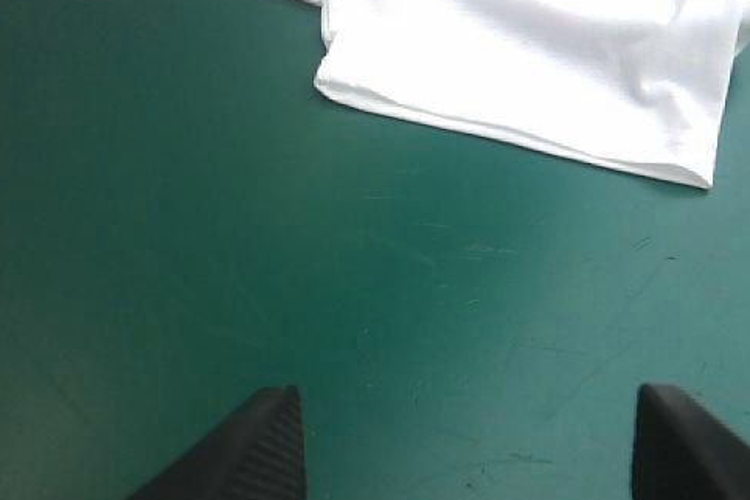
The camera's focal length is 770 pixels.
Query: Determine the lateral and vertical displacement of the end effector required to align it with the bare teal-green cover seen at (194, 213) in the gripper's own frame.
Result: left by 112 millimeters / down by 32 millimeters
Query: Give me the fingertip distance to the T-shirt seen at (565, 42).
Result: 285 millimeters
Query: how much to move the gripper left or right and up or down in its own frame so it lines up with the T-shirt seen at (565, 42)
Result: right by 51 millimeters / up by 30 millimeters
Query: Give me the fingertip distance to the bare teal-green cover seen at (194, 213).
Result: 235 millimeters
